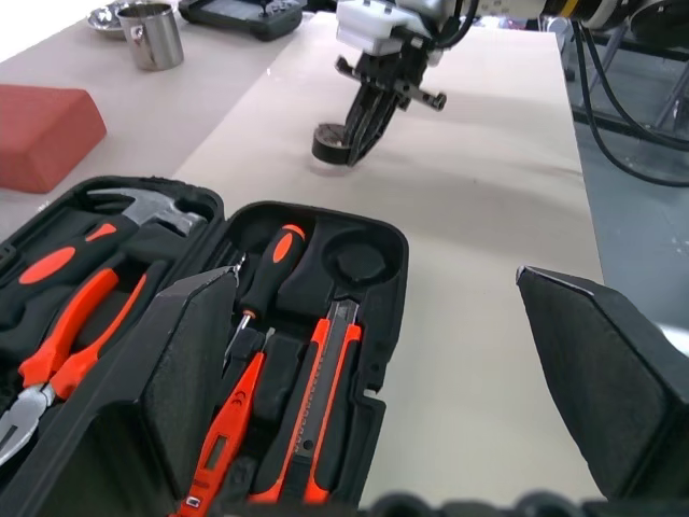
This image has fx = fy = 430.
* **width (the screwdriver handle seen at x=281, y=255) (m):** 0.022
